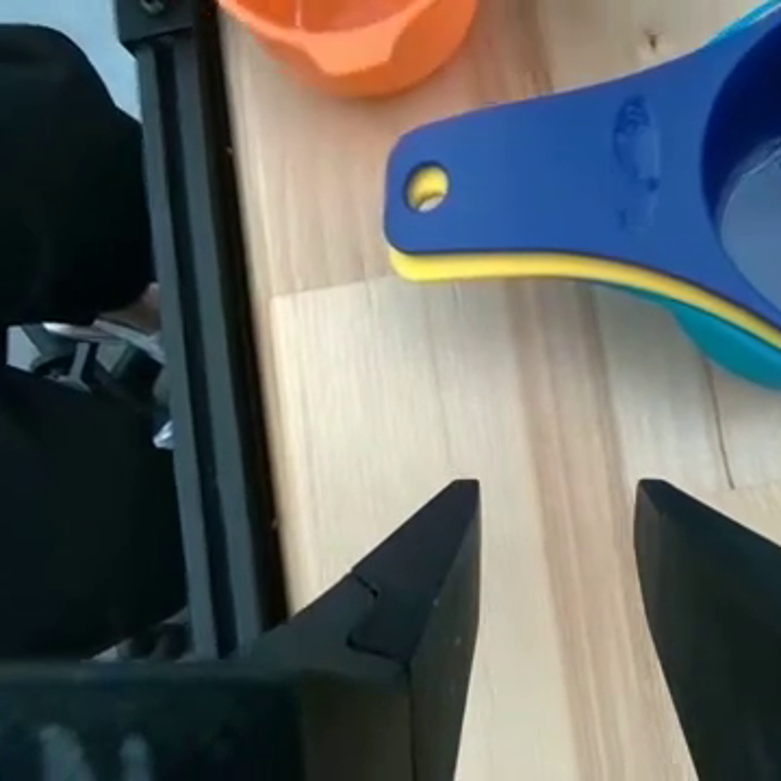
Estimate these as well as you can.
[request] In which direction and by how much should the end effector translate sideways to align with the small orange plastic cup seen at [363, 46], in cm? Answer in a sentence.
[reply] To line the gripper up with the small orange plastic cup seen at [363, 46], it needs to move 4.2 cm to the left.
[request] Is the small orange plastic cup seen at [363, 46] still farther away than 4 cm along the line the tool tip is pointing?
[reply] Yep
